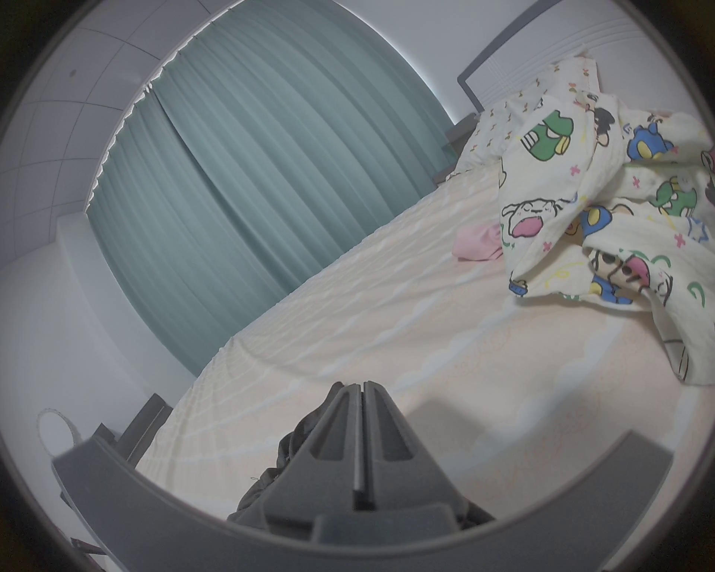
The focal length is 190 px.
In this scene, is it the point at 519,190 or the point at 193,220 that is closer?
the point at 519,190

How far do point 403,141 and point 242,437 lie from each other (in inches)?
59.01

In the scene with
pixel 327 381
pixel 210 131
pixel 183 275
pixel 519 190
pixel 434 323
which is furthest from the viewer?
pixel 183 275

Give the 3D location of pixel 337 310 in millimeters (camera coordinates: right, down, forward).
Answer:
(-37, 48, 369)

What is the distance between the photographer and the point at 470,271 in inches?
8.15

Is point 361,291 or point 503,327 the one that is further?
point 361,291

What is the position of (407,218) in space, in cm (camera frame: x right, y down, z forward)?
(17.7, -23.9, 65.4)

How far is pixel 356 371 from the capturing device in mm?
194

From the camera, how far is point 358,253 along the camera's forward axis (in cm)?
68.4

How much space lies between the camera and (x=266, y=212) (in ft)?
3.798

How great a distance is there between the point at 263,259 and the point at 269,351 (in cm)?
101.4

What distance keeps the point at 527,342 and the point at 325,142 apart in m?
1.347

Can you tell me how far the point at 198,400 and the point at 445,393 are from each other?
735mm

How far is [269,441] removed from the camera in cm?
17.0

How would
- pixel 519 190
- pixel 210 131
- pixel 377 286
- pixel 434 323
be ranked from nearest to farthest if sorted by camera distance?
pixel 519 190 < pixel 434 323 < pixel 377 286 < pixel 210 131

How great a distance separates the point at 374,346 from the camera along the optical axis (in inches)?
8.36

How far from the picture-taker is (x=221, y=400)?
1.148 ft

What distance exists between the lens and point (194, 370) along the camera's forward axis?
1657 mm

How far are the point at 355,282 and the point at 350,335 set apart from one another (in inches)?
7.72

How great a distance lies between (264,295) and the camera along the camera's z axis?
1360 millimetres

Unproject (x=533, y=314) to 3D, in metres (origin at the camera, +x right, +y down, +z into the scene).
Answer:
(0.133, 0.021, 0.114)

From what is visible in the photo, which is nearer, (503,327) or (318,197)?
(503,327)

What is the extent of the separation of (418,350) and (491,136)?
83.9cm
